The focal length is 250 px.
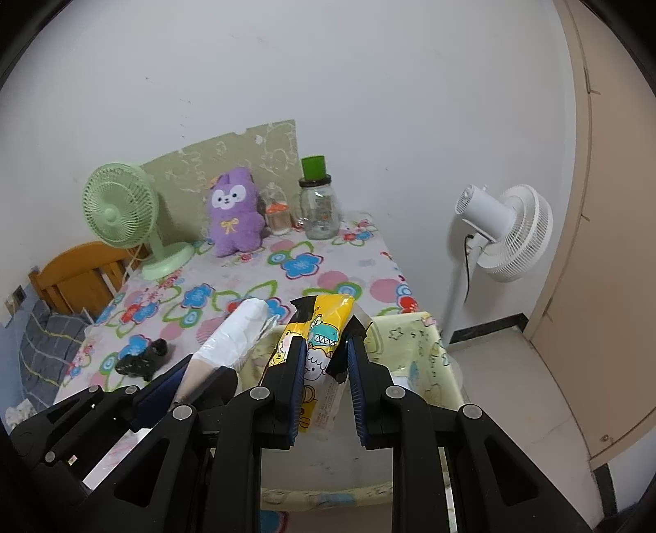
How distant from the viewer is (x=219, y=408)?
7.3cm

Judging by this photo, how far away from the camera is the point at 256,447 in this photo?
6.1 cm

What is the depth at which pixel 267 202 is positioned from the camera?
0.657 meters

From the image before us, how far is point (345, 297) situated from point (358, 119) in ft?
1.944

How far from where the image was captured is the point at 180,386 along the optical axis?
0.107 metres

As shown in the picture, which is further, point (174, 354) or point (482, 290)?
point (482, 290)

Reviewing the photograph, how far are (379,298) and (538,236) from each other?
1.420 feet

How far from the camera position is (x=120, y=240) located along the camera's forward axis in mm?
439

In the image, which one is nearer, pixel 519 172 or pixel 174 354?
pixel 174 354

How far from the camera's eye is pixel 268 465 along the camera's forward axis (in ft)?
0.642

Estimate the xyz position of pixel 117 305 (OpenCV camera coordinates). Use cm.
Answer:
(-52.2, 6.1, 47.2)

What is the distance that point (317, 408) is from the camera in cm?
10.9

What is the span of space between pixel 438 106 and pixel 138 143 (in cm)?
85.0

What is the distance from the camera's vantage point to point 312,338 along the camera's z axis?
118 millimetres

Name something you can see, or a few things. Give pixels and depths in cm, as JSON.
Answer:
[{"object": "white fan", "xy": [508, 234], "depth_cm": 51.8}, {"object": "yellow bin", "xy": [430, 361], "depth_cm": 19.4}]

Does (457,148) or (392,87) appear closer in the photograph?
(392,87)

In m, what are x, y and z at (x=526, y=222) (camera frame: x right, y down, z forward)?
(0.483, -0.141, 0.456)

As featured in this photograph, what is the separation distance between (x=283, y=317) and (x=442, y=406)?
0.897 ft
